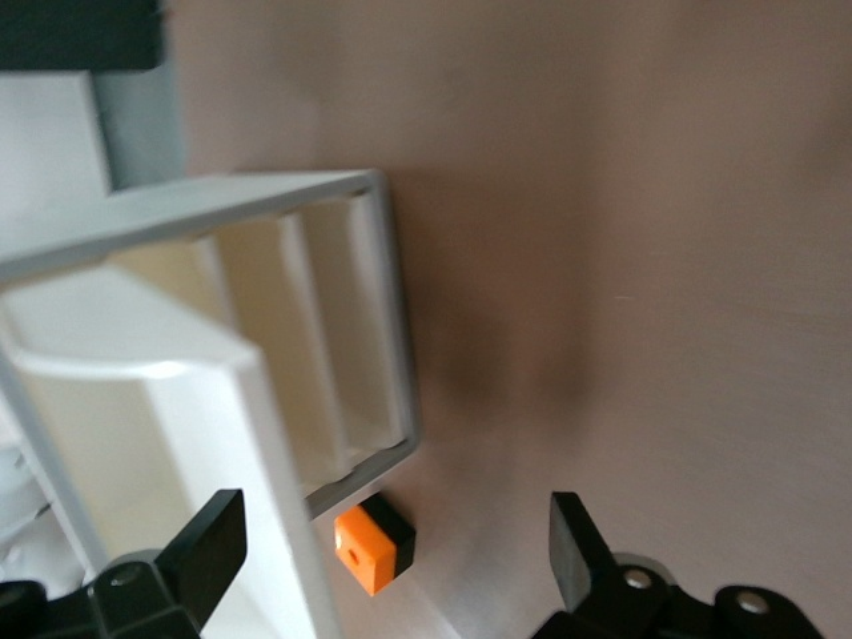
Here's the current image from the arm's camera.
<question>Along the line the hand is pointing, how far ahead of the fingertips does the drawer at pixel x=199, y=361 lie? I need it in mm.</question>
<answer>74 mm along the approach axis.</answer>
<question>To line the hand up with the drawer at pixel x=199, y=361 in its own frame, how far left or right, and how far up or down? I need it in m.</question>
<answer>It's 0.095 m left and 0.039 m up.</answer>
